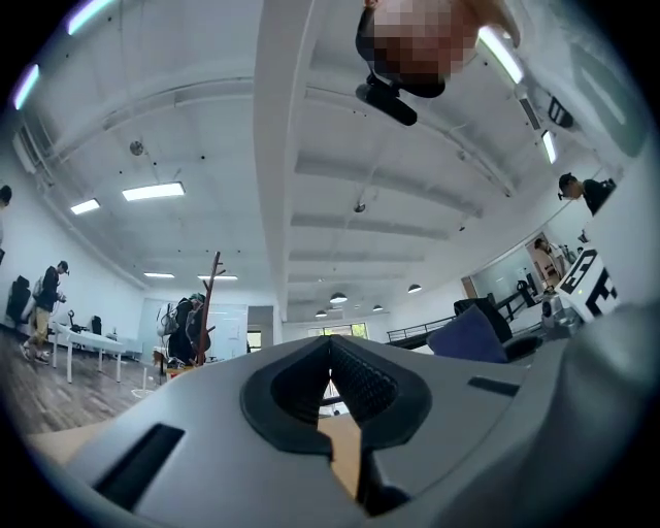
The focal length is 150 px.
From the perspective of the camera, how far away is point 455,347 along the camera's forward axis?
0.123 metres

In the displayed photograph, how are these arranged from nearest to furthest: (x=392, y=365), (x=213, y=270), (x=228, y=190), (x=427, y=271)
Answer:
(x=392, y=365) → (x=213, y=270) → (x=228, y=190) → (x=427, y=271)

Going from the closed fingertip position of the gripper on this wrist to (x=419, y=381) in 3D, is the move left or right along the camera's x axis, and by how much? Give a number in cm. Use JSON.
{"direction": "right", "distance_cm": 2.8}

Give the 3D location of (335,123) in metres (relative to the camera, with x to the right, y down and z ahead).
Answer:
(0.095, -2.017, 1.822)

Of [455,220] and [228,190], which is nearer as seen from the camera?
[228,190]

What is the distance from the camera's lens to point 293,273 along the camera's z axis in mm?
5319

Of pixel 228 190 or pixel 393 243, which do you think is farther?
pixel 393 243

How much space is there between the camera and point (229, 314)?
414.3 centimetres

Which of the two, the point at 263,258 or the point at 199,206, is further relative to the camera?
the point at 263,258

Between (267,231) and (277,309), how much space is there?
12.975 ft

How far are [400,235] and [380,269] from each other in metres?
1.796

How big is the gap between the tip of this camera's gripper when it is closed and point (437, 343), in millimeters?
120

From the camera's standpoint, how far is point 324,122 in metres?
1.797

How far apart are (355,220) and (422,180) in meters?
1.784

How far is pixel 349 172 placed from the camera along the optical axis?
256.8 cm

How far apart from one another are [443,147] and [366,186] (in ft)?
5.262

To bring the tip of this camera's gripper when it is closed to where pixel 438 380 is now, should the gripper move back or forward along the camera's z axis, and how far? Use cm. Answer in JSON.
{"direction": "back", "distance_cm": 6.5}

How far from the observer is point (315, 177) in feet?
8.653

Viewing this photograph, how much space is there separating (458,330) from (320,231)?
378.9 centimetres

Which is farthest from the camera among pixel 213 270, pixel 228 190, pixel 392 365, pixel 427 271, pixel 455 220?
pixel 427 271

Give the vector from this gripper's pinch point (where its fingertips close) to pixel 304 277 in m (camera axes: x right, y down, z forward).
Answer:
(-0.880, 0.512, 5.408)

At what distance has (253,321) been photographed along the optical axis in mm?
4438

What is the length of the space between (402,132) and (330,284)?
510.8cm

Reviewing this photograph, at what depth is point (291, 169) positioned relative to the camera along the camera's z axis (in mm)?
2347

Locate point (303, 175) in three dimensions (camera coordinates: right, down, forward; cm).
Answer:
(-45.1, -153.4, 254.8)

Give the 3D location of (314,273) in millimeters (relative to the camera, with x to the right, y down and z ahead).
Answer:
(-538, 416, 5513)

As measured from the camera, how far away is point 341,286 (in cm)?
618.7
